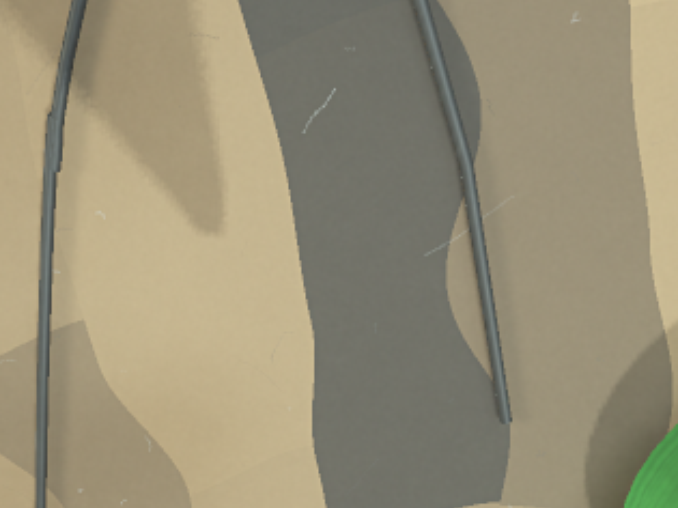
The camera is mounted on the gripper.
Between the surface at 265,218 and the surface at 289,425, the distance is 5.8 centimeters.
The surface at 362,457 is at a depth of 19.8 centimeters.
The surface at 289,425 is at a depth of 19.2 centimeters.
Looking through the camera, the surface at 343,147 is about 16.9 centimeters away.
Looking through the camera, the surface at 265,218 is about 17.2 centimeters away.
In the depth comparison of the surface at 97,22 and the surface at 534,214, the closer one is the surface at 97,22.
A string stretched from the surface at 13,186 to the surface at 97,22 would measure 4.1 centimeters.
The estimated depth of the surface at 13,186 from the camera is 16.1 centimeters.
